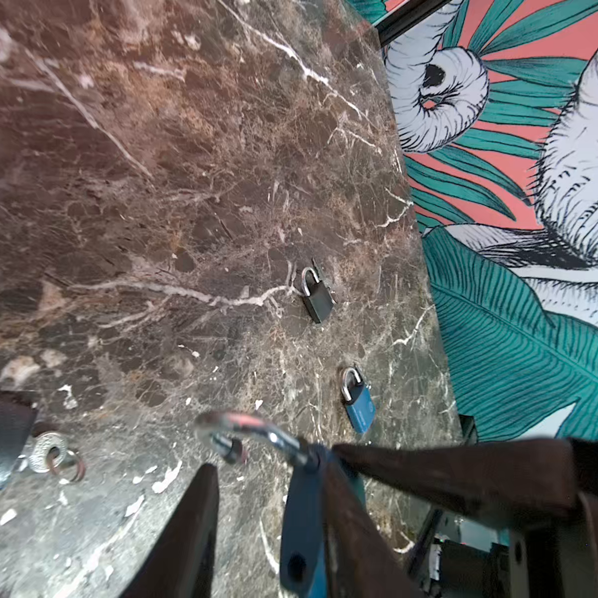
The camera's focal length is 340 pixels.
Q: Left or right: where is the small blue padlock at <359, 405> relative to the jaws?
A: right
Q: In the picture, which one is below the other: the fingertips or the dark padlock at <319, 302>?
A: the fingertips
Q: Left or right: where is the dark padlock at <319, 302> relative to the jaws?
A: right
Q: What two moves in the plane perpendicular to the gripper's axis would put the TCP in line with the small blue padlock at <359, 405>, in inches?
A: right 4.0 inches / down 6.8 inches
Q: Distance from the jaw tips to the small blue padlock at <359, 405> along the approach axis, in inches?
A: 7.9 inches
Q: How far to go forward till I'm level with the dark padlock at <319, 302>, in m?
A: 0.227 meters
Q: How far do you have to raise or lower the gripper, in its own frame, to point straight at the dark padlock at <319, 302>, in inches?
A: down 2.8 inches
